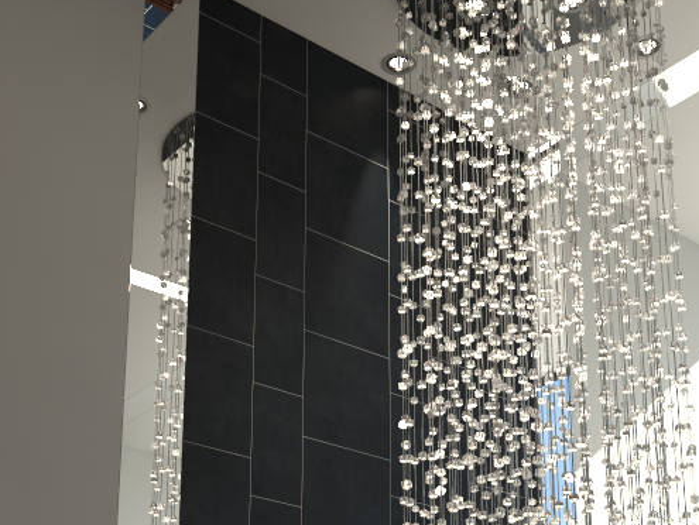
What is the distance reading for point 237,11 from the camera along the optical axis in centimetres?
662

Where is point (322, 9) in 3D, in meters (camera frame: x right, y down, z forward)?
(-0.14, -1.24, 6.69)

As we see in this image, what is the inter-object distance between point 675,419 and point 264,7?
3.58m

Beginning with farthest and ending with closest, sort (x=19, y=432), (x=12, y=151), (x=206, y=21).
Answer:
(x=206, y=21) → (x=12, y=151) → (x=19, y=432)

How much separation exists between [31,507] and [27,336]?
73 centimetres

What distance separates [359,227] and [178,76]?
118cm

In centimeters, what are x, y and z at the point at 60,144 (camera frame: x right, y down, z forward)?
(-126, -49, 558)

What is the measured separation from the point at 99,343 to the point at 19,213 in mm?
620

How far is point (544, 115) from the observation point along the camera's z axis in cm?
745

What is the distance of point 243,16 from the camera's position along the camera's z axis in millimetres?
6630

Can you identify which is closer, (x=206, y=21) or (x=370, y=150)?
(x=206, y=21)

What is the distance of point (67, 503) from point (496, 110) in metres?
2.71

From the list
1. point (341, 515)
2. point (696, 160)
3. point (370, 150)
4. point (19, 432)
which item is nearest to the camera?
point (19, 432)

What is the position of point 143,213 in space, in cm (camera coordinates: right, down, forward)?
(-93, -20, 573)

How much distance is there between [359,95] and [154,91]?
1345 mm

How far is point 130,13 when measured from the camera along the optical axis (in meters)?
6.14

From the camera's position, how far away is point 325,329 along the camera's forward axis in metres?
6.17

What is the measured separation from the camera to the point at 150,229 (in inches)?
225

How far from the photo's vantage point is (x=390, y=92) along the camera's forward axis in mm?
7167

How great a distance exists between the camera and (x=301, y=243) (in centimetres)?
629

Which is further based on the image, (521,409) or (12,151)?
(521,409)

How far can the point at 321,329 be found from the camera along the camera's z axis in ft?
20.2

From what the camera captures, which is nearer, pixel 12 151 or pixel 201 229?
pixel 12 151
